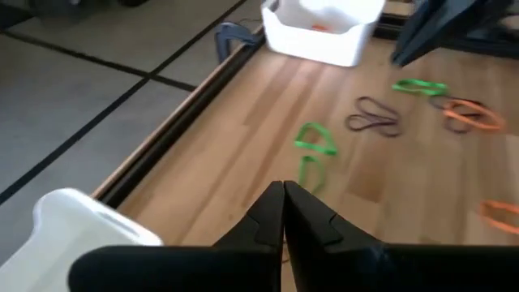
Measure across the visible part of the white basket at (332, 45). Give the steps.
True span ≈ 18.3 cm
Opposite edges: (265, 33), (371, 33)
Span in pixels = 371 - 265 = 106 px
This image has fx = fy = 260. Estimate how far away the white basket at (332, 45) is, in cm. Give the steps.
Distance = focal length · true span / span in pixels = 260 · 18.3 / 106 = 44.9 cm
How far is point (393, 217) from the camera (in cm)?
28.1
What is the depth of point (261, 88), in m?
0.440
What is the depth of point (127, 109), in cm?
175.3
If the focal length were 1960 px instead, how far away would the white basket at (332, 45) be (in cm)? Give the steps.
Distance = focal length · true span / span in pixels = 1960 · 18.3 / 106 = 338.4 cm
